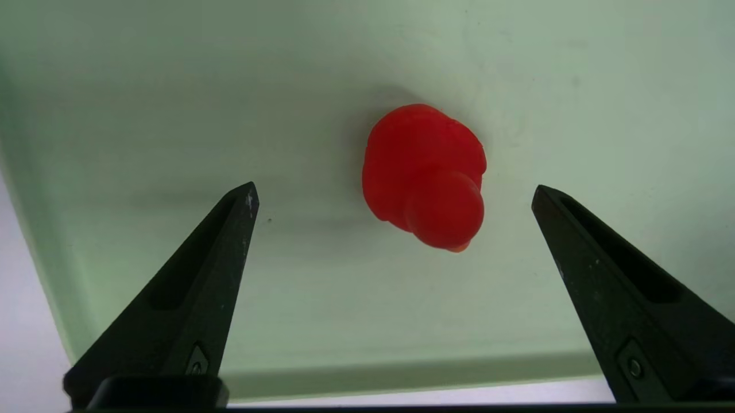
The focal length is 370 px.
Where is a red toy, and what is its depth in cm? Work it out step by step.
Location: (425, 167)
Endpoints: (367, 142), (483, 204)
Apparent size = sqrt((483 - 367)^2 + (204 - 142)^2) = 132 px
Physical size: about 4.5 cm
Depth = focal length * physical size / apparent size = 370 * 4.5 / 132 = 12.6 cm
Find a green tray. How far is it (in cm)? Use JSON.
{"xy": [177, 99], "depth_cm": 13.7}
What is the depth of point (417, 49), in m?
0.14
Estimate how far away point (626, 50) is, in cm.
14.2
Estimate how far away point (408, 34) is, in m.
0.14
